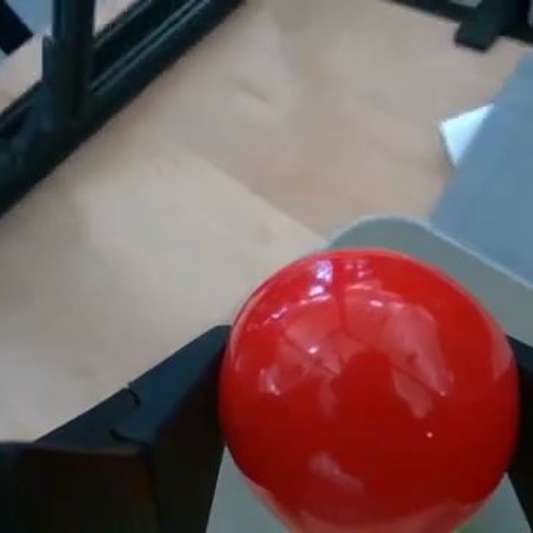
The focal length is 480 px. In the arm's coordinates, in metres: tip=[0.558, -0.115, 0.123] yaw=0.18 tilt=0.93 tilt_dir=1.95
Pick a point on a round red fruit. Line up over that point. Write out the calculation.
Round red fruit: pixel (360, 387)
Spot straight below the gripper: (365, 354)
Gap right in the image ~ 0.005 m
Gap up in the image ~ -0.019 m
Image right, in the arm's axes = (cos(yaw), sin(yaw)) = (cos(0.18), sin(0.18)) = (0.984, 0.179)
Image up, in the arm's axes = (-sin(yaw), cos(yaw)) = (-0.179, 0.984)
Move = gap right * image right + gap up * image up = 0.005 * (0.984, 0.179) + (-0.019) * (-0.179, 0.984) = (0.008, -0.018) m
Goal = tip + move = (0.558, -0.115) + (0.008, -0.018) = (0.566, -0.133) m
Distance to move = sqrt(0.008**2 + (-0.018)**2) = 0.01970 m
Lined up before moving (within 0.02 m)? 0.01970 < 0.02, so yes
